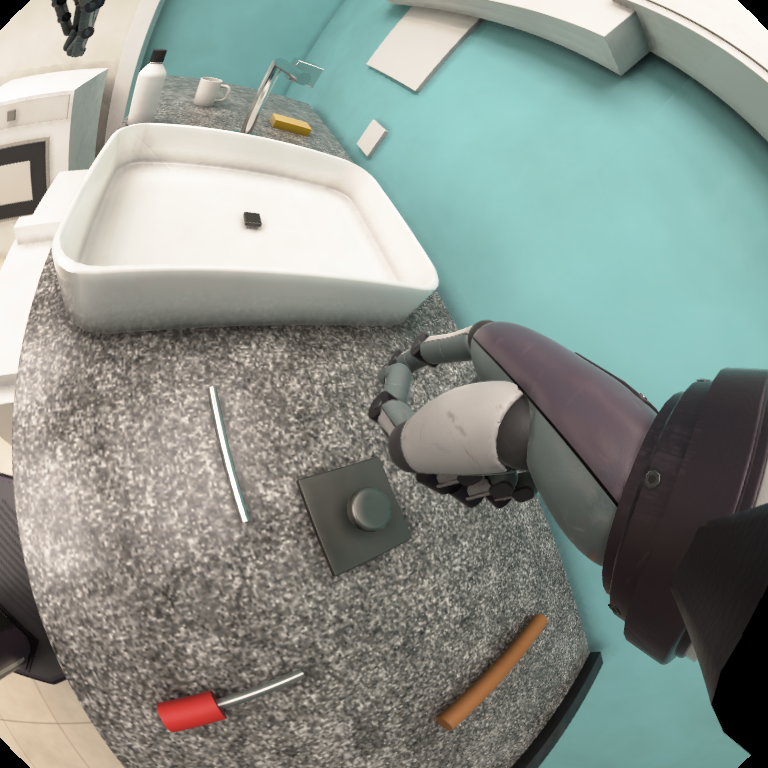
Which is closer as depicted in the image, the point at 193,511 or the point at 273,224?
the point at 193,511

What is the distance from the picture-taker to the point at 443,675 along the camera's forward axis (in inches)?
9.59

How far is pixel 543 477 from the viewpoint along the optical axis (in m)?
0.065

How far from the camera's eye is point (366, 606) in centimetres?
25.4

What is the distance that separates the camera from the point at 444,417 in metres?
0.094

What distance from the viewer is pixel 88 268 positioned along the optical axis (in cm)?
16.4

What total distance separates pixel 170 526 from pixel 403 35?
1305 mm

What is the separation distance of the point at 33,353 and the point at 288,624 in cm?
35.8

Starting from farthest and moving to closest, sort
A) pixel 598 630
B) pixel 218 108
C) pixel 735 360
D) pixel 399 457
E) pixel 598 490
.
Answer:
pixel 218 108 > pixel 598 630 > pixel 735 360 > pixel 399 457 > pixel 598 490

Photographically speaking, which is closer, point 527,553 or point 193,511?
point 193,511

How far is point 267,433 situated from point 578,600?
642mm

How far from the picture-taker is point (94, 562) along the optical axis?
144 millimetres

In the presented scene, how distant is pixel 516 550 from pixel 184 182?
776 millimetres

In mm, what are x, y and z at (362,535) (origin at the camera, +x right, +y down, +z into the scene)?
(-21, 149, 285)

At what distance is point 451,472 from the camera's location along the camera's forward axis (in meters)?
0.100

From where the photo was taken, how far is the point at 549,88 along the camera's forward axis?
1.164ft

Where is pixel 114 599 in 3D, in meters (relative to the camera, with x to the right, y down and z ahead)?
(-0.212, 0.169, 0.139)

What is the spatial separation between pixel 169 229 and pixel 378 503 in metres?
0.422

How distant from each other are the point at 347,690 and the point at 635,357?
21.88 inches

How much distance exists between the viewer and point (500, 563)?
0.369 meters

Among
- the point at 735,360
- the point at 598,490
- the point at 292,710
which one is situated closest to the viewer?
the point at 598,490

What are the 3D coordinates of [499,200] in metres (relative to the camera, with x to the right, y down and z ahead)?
(0.222, -0.353, 0.506)

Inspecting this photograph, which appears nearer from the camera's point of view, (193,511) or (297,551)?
(193,511)
